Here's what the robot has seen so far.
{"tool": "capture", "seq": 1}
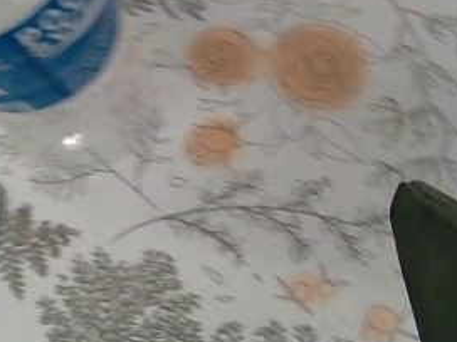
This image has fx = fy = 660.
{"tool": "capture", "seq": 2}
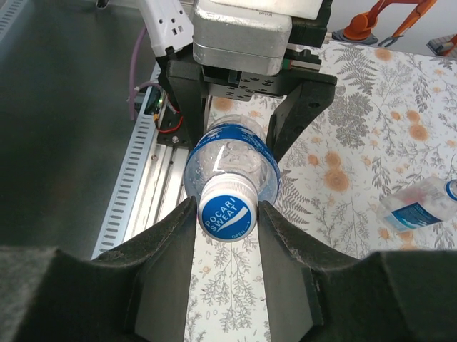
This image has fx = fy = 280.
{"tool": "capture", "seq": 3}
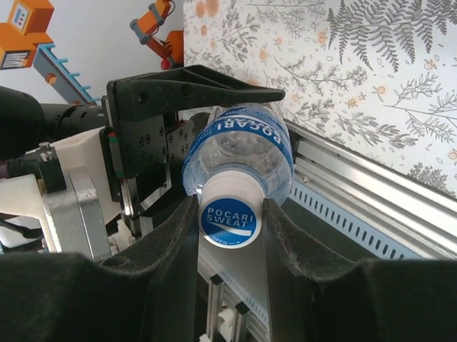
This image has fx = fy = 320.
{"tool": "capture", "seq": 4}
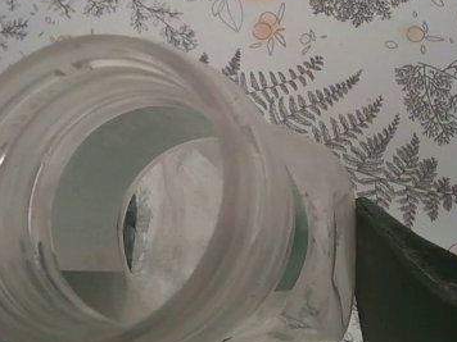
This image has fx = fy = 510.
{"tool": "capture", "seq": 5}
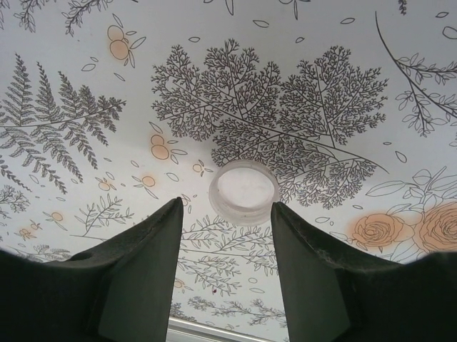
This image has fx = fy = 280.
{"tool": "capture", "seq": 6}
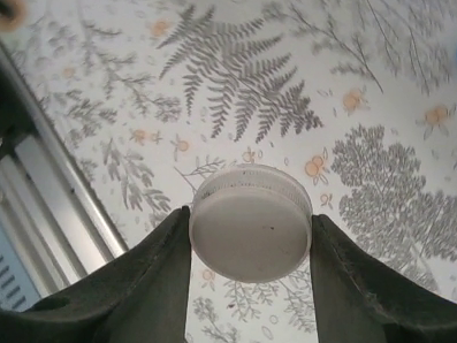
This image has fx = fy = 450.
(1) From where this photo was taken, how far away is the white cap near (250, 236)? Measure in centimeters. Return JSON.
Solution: {"value_cm": 13.9}
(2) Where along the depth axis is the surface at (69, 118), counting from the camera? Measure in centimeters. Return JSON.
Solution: {"value_cm": 41.9}
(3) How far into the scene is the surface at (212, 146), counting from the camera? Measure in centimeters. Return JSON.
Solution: {"value_cm": 37.3}
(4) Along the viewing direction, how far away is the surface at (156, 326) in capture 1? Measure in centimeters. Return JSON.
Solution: {"value_cm": 25.0}
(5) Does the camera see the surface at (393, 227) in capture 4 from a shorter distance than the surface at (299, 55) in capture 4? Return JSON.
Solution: {"value": true}
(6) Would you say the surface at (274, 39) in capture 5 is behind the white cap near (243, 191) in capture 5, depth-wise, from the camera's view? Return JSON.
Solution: {"value": false}
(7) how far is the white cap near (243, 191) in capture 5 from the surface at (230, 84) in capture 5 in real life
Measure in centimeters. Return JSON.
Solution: {"value_cm": 6.5}
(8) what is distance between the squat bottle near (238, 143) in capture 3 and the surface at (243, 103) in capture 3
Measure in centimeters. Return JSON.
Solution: {"value_cm": 6.6}
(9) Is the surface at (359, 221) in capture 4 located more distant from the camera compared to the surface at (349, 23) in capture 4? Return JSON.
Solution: {"value": false}
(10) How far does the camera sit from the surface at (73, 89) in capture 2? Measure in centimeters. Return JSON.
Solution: {"value_cm": 56.4}
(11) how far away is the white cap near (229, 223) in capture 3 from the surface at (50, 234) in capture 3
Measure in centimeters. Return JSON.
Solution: {"value_cm": 8.6}
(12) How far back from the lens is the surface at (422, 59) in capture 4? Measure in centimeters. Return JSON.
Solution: {"value_cm": 25.4}
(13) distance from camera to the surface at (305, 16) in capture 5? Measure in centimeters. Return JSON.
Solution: {"value_cm": 12.5}
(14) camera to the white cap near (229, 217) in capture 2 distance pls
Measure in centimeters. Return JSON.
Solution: {"value_cm": 13.6}
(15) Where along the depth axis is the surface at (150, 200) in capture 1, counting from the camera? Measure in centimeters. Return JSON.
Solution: {"value_cm": 26.3}
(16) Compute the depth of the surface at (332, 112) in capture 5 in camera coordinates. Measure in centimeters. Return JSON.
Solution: {"value_cm": 14.3}
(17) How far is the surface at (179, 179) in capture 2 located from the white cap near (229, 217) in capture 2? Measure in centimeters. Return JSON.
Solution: {"value_cm": 37.2}
